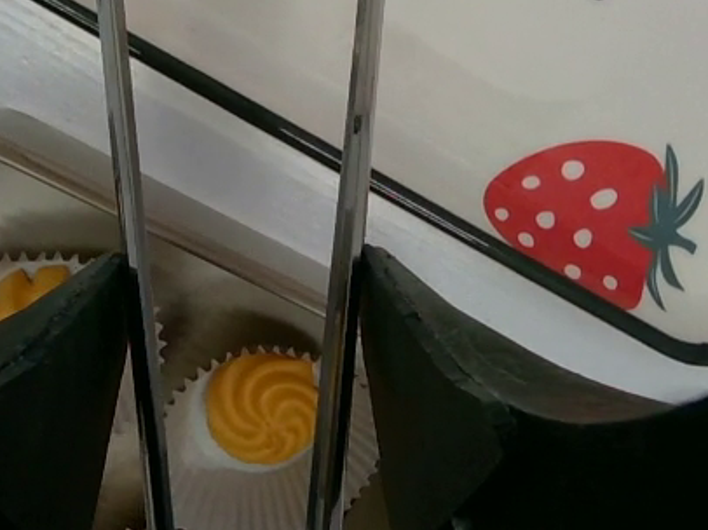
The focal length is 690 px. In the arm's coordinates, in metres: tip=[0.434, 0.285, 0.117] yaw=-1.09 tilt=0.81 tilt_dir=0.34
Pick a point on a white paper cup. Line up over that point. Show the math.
White paper cup: at (243, 506)
Spot straight below the gripper: (229, 236)
Error right in the picture ≈ 0.007 m
Error up in the picture ≈ -0.099 m
Picture right, in the arm's axes = (cos(yaw), sin(yaw)) = (cos(-1.09), sin(-1.09)) = (0.462, -0.887)
Picture up, in the arm's axes = (-sin(yaw), cos(yaw)) = (0.887, 0.462)
Move = error right × picture right + error up × picture up = 0.007 × (0.462, -0.887) + (-0.099) × (0.887, 0.462) = (-0.085, -0.052) m
Target = tip + move = (0.434, 0.285) + (-0.085, -0.052) = (0.349, 0.233) m
Distance to move = √((-0.085)² + (-0.052)²) = 0.100 m
Already lined up (within 0.02 m)? 0.100 ≥ 0.02, so no
